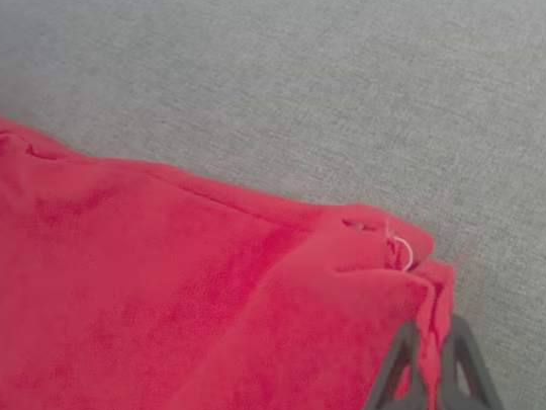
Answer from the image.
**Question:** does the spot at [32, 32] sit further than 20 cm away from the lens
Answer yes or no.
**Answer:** Yes

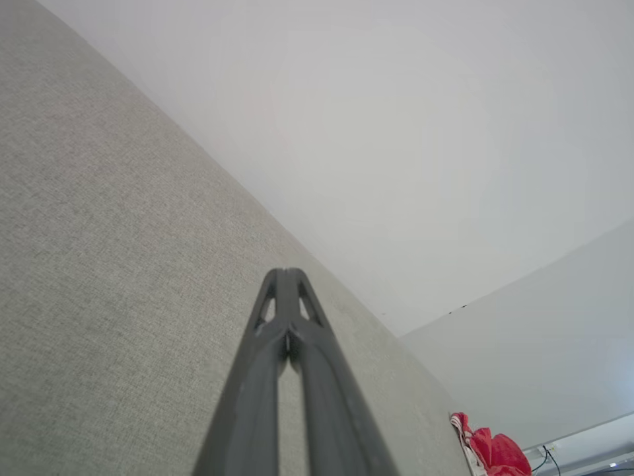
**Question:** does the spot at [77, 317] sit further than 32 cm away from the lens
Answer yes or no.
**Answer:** No

